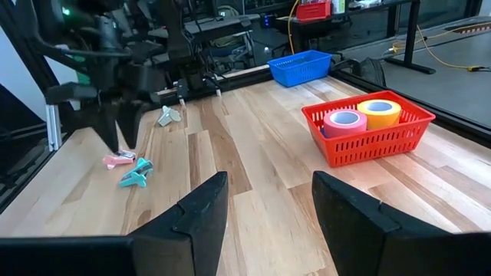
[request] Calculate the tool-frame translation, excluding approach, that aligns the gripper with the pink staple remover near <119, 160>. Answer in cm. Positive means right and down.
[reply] [-25.8, 14.9]
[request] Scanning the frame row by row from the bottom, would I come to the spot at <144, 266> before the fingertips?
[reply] Yes
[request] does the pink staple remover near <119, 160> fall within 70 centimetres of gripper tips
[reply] Yes
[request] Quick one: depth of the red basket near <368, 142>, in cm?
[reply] 33.7
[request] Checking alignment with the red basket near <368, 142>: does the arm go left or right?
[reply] right
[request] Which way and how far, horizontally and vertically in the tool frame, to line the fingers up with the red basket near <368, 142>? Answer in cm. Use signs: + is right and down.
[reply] [15.2, 6.7]
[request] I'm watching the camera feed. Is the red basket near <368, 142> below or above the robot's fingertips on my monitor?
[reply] Above
